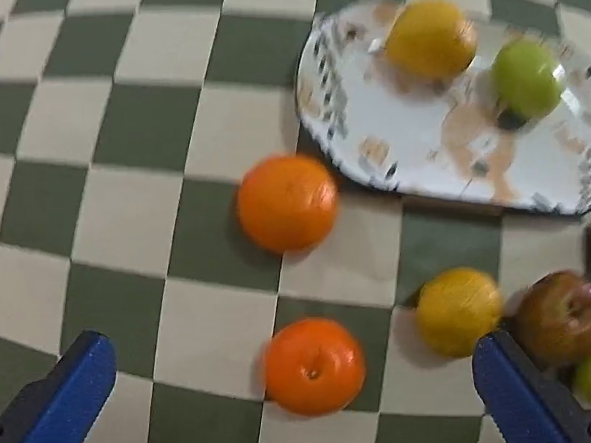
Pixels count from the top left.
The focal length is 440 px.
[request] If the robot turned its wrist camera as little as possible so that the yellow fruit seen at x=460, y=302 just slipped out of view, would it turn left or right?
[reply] left
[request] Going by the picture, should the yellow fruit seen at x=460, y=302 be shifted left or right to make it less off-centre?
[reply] left
